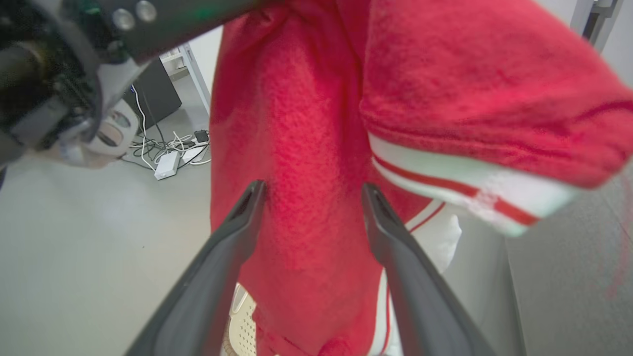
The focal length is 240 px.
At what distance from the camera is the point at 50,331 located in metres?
0.620

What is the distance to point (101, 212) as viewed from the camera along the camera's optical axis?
1.025 metres

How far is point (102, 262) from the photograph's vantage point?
796 mm

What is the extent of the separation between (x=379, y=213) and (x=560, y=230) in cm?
38.5

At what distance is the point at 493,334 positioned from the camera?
17.89 inches

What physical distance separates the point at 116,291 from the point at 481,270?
99.9 centimetres

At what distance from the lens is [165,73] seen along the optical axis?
1918 millimetres

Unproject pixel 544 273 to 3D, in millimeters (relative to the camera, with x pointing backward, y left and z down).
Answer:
(-322, -324, 136)

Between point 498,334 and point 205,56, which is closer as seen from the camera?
point 498,334

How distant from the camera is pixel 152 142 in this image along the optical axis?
1507 mm

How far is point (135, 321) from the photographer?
61.0cm

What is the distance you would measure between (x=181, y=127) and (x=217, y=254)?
1.912 m

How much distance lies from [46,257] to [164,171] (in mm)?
535

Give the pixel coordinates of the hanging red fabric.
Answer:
[311, 148]

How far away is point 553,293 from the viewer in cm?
29.4

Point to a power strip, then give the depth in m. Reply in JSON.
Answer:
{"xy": [168, 158], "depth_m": 1.238}

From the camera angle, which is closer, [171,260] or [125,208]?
[171,260]

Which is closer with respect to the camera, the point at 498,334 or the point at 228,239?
the point at 228,239

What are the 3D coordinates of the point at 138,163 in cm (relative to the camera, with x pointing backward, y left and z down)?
(-132.4, 97.8, -7.1)
